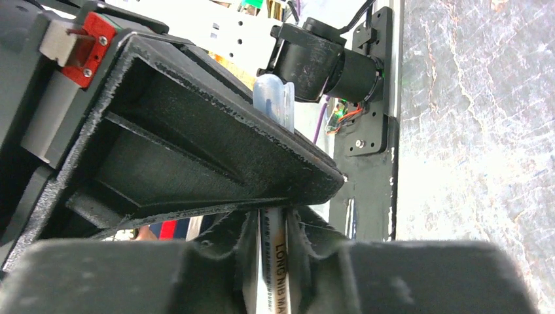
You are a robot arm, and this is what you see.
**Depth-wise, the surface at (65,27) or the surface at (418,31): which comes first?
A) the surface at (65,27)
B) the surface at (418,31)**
A

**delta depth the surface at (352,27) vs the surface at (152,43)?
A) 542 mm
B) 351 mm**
B

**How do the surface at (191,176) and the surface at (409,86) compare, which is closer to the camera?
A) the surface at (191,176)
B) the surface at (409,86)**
A

